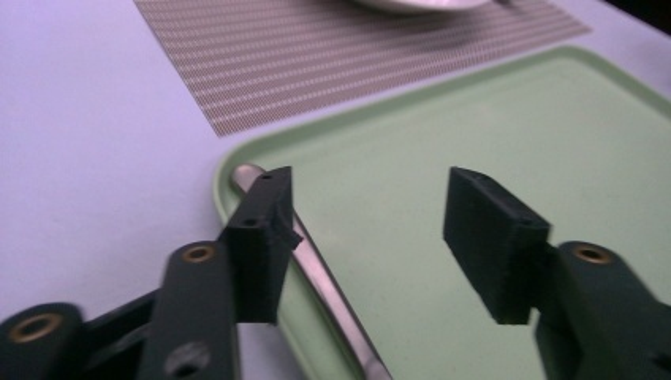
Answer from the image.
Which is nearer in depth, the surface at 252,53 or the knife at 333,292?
knife at 333,292
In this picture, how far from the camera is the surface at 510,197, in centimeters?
8.4
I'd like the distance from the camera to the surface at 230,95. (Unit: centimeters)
21.2
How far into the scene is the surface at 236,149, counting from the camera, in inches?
6.6
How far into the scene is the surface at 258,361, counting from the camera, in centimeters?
12.8
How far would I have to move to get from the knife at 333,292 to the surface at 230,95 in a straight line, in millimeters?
139
